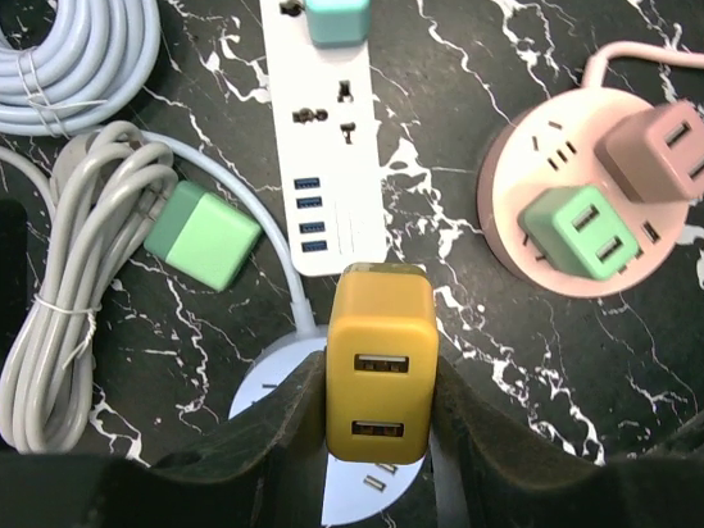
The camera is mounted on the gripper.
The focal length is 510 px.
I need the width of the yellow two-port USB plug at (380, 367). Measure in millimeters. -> 25 mm
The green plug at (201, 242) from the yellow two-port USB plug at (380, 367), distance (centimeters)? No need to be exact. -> 17 cm
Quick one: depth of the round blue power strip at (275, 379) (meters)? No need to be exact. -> Around 0.11 m.
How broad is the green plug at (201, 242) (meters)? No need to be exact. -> Best guess: 0.05 m.
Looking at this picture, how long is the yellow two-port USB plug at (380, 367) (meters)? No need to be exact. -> I'd say 0.05 m.
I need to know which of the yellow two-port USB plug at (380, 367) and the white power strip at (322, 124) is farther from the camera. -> The white power strip is the more distant one.
